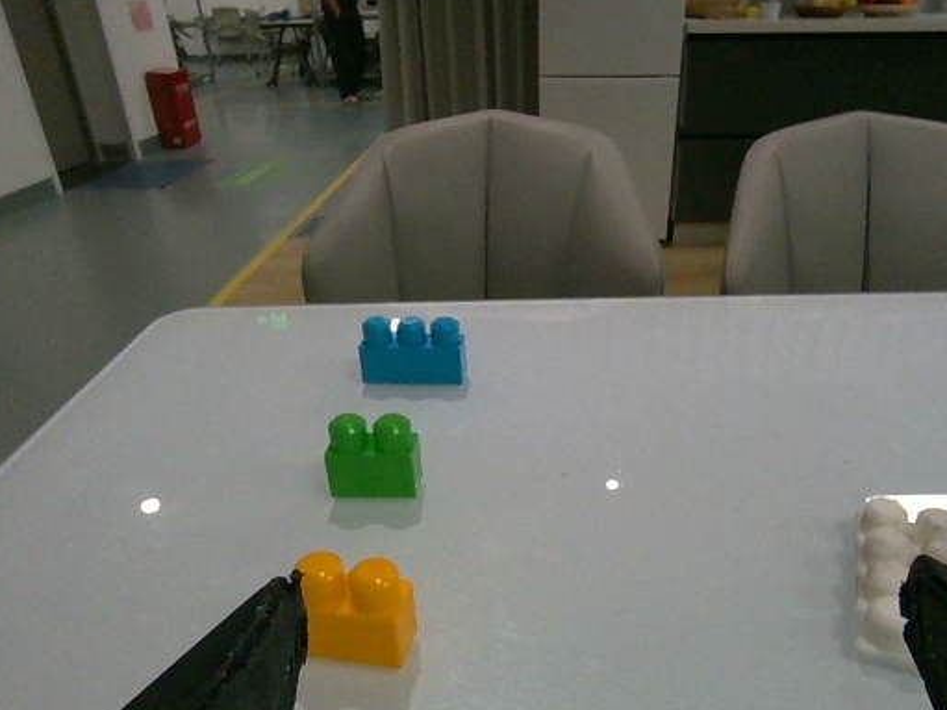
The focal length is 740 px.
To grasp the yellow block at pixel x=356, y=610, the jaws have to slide left.
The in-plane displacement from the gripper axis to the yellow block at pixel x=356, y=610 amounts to 9.4 cm left and 22.1 cm down.
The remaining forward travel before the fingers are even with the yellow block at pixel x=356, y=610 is 21.1 cm.
